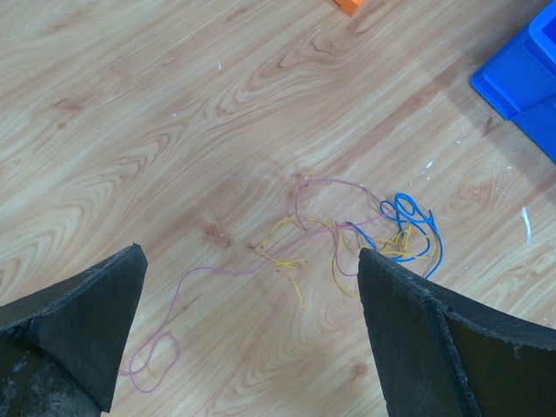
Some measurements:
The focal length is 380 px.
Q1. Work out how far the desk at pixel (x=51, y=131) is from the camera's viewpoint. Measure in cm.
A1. 32.6

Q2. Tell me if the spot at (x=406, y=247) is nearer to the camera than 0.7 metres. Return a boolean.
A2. true

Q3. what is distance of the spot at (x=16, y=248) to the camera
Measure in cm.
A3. 30.7

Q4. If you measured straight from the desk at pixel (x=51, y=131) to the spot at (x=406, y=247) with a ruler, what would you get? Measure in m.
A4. 0.339

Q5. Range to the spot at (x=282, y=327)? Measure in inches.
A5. 12.8

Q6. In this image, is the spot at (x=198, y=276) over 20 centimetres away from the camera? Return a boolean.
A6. true

